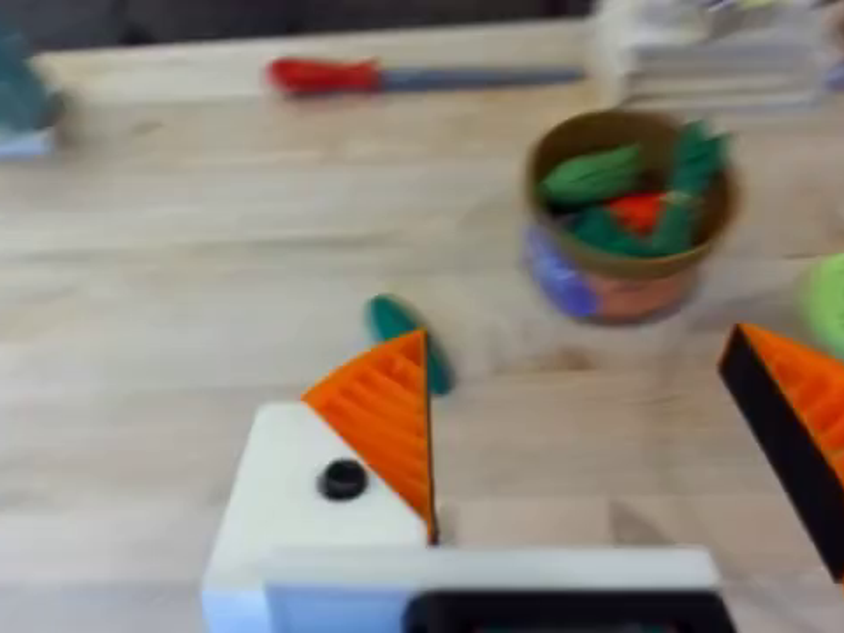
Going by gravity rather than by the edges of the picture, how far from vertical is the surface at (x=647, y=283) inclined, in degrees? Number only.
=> 5
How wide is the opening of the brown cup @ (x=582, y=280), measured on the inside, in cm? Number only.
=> 13.0
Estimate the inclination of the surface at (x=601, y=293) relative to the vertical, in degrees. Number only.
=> 6
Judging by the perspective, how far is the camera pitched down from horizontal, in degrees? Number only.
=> 60
